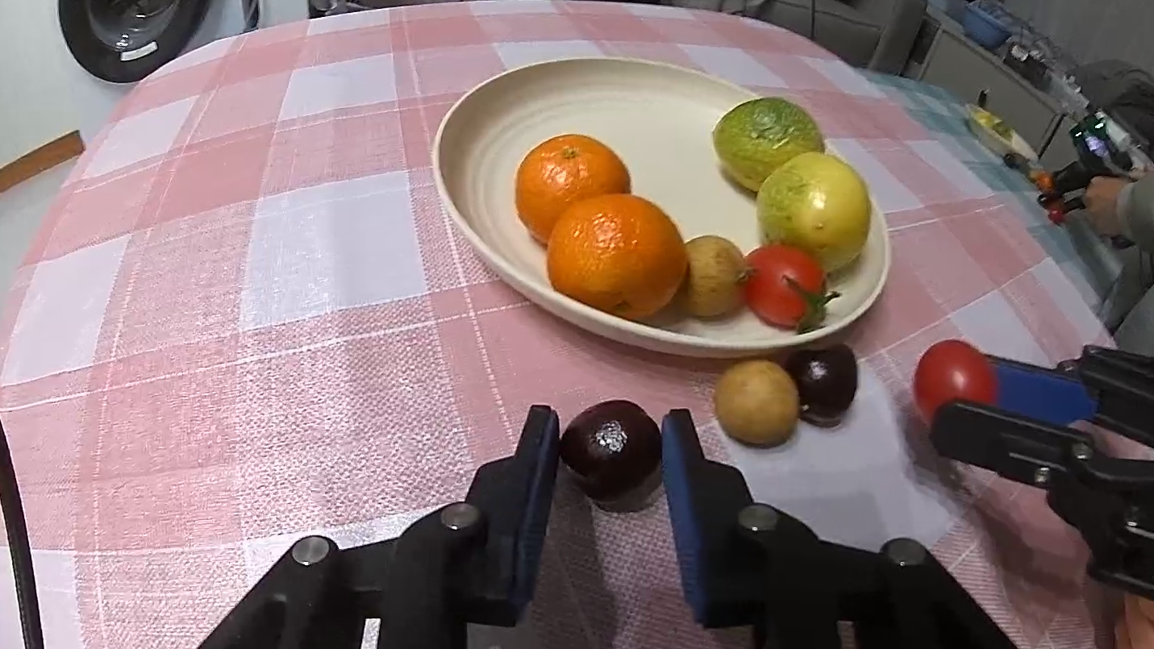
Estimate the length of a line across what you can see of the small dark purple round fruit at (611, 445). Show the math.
Actual span ≈ 3.0 cm
Edges: (607, 400), (616, 501)
Span in the image = √((616 − 607)² + (501 − 400)²) = 101 px
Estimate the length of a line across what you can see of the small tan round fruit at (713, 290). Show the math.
Actual span ≈ 3.3 cm
Edges: (712, 320), (717, 236)
Span in the image = √((717 − 712)² + (320 − 236)²) = 84 px
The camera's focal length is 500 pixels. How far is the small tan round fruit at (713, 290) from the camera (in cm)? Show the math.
Depth = focal length × actual span ÷ span in the image = 500 × 3.3 ÷ 84 = 19.6 cm
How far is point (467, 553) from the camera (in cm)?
7.4
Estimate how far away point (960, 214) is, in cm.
31.8
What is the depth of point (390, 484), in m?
0.141
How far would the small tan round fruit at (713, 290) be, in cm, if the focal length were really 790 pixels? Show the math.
Depth = focal length × actual span ÷ span in the image = 790 × 3.3 ÷ 84 = 31.0 cm
